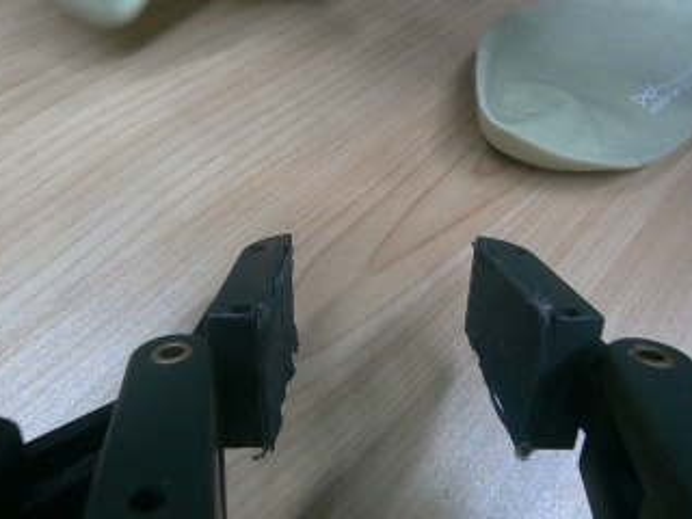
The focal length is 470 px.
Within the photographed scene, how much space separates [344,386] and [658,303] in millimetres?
91

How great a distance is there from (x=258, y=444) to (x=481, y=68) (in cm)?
14.3

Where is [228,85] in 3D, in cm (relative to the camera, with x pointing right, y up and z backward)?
(-3.9, 5.8, -15.6)

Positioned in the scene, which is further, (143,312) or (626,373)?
(143,312)

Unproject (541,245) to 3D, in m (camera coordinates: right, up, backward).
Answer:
(0.056, 0.004, -0.136)

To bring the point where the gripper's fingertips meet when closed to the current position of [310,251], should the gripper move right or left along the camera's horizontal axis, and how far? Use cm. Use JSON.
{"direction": "left", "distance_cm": 1.8}

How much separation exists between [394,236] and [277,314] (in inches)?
2.35

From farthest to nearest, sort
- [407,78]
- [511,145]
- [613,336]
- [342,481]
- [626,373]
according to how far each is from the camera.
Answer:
1. [407,78]
2. [511,145]
3. [613,336]
4. [342,481]
5. [626,373]

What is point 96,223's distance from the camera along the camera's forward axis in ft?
0.408

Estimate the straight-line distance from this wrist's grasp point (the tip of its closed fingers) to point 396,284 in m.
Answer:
0.012

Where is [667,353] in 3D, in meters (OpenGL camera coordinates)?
(0.046, -0.014, -0.067)

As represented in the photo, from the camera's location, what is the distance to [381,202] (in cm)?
13.8

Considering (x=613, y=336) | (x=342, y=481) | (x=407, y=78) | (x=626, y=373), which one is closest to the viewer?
(x=626, y=373)

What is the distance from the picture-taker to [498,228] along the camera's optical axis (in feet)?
0.452

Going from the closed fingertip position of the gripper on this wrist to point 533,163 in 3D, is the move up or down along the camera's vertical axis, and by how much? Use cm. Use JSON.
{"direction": "up", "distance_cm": 3.8}

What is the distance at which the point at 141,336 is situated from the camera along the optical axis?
0.110 meters

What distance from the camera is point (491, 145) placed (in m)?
0.154

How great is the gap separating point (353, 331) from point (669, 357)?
2.62 inches

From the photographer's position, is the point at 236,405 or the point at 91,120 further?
the point at 91,120

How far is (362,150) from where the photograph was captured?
14.7cm

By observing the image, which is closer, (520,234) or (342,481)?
(342,481)

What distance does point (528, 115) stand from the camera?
0.163 meters

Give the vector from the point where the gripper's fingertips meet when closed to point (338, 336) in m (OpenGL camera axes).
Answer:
(-0.010, -0.011, -0.002)

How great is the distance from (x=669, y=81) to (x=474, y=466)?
0.164m

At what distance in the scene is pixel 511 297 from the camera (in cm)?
8.2

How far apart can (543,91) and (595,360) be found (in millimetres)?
127

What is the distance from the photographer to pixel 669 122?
0.165 metres
